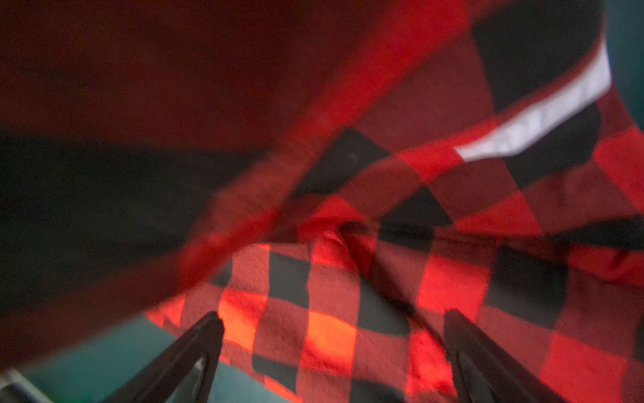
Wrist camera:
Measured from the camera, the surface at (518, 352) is 14.9 cm away.
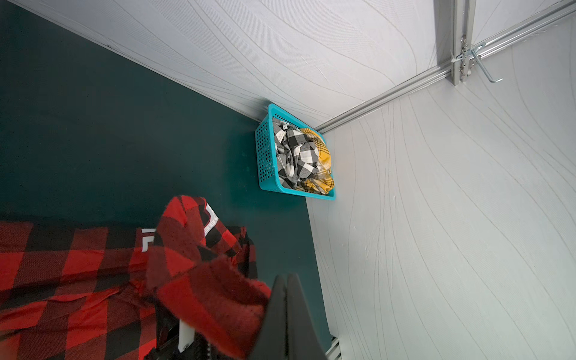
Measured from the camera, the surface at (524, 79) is 50.6 cm away.
